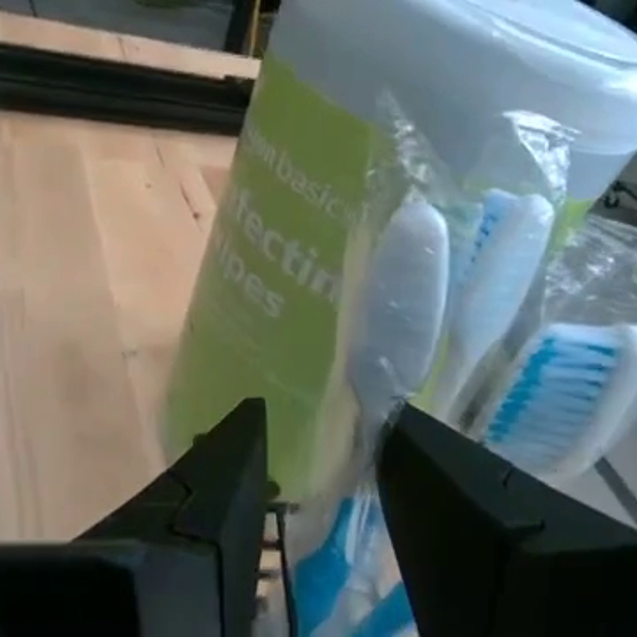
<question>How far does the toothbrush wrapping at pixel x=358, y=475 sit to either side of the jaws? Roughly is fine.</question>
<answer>5 millimetres right</answer>
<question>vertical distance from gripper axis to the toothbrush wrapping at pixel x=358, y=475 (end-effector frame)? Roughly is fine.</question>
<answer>8 millimetres down</answer>
